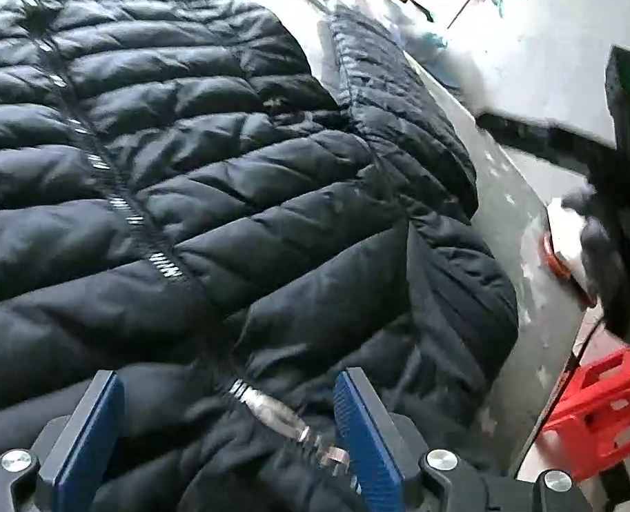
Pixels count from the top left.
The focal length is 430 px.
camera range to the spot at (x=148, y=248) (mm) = 204
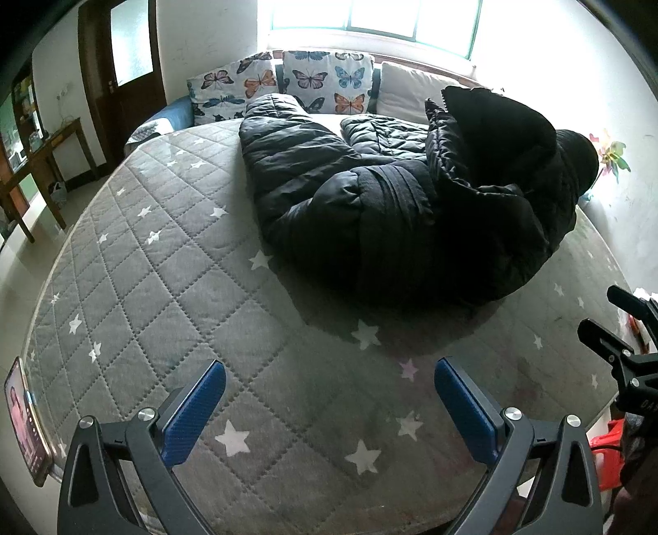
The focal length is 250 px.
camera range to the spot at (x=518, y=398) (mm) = 164
